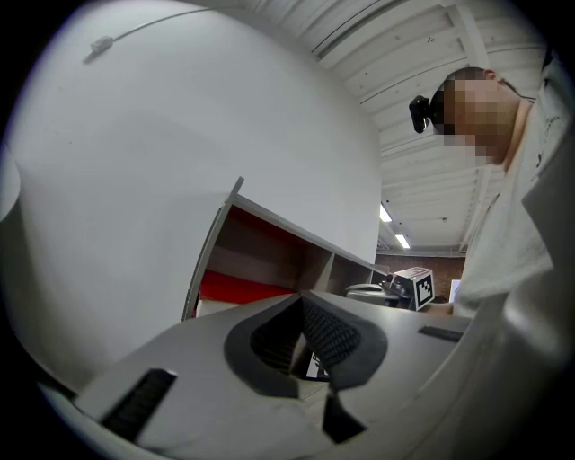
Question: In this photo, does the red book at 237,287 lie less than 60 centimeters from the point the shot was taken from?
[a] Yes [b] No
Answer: [a] Yes

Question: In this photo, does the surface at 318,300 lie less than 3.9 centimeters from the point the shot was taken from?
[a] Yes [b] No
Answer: [b] No

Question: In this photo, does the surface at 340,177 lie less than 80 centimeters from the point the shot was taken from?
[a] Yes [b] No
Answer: [a] Yes

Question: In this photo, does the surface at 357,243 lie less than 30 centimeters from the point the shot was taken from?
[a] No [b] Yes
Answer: [a] No

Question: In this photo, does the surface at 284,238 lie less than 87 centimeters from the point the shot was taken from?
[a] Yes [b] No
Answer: [a] Yes

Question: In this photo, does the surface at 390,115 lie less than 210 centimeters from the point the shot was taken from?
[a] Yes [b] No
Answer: [a] Yes

